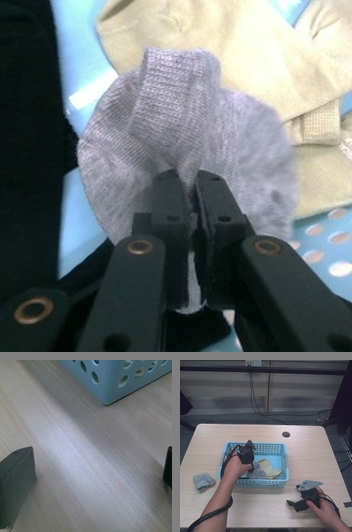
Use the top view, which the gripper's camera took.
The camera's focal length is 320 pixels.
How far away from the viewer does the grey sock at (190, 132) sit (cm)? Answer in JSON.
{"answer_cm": 10.4}
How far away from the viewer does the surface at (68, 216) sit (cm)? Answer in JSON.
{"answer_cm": 14.6}
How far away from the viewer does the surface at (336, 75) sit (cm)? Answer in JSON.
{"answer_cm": 15.5}
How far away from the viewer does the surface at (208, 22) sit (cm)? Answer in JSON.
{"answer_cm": 15.6}
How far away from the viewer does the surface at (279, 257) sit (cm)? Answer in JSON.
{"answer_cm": 7.0}
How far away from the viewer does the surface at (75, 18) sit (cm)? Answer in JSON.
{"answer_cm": 14.4}
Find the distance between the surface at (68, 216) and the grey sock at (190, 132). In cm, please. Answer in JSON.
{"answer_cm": 7.6}
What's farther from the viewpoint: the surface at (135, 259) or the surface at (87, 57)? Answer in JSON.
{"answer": "surface at (87, 57)"}
